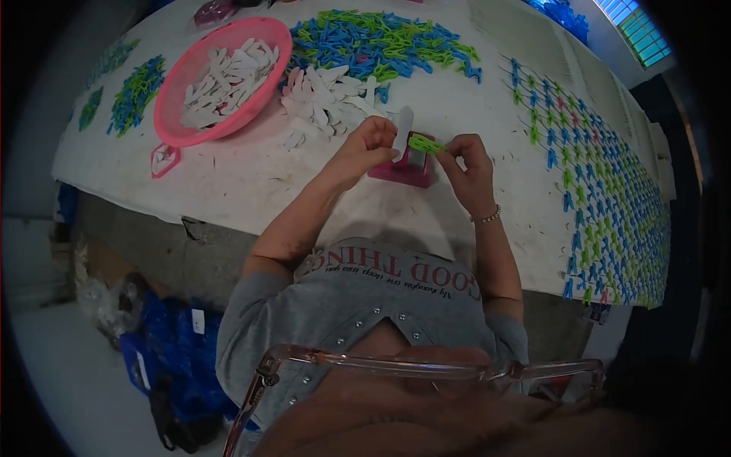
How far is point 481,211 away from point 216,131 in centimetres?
46.2

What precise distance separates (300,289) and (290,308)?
32 millimetres

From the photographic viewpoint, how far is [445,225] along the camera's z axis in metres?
0.432

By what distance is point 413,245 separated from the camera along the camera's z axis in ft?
1.397

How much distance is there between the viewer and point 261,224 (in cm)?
42.8

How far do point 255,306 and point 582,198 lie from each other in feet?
2.464

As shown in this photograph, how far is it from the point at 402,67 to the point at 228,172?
1.450 feet

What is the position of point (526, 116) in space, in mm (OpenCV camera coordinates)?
(414, -296, 420)

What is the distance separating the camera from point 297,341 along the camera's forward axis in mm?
203

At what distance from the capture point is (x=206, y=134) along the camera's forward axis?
336 millimetres

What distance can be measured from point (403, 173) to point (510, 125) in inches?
12.47

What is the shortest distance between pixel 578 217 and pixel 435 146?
0.485 metres

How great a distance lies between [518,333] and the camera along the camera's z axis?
25.4 cm

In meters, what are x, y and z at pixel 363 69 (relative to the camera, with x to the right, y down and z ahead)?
(0.007, -0.348, 0.406)

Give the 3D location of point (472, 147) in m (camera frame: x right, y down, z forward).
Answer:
(0.141, -0.111, 0.257)

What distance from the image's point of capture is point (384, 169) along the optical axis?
0.398 meters

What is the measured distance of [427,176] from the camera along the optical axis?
1.331ft

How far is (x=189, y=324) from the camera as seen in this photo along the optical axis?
96.3 centimetres
